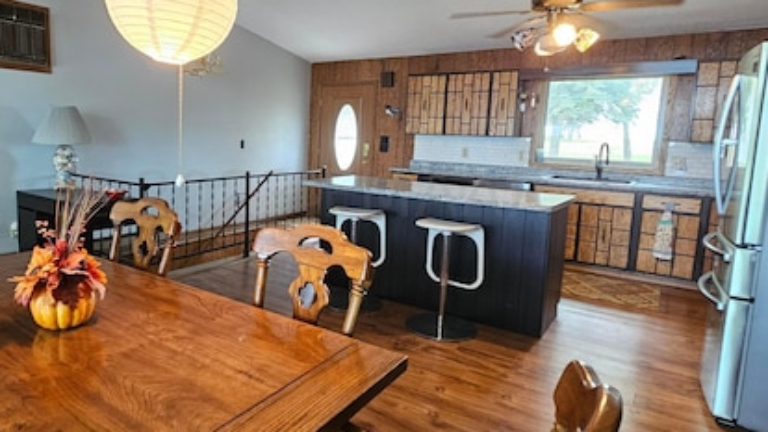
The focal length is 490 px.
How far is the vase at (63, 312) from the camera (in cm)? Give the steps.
Endpoints: (28, 309), (95, 311)
Real span ≈ 19.3 cm
Span in the image = √((95 − 28)² + (311 − 309)²) = 67 px
Distance from the camera = focal length × real span / span in the image = 490 × 19.3 / 67 = 141.1 cm
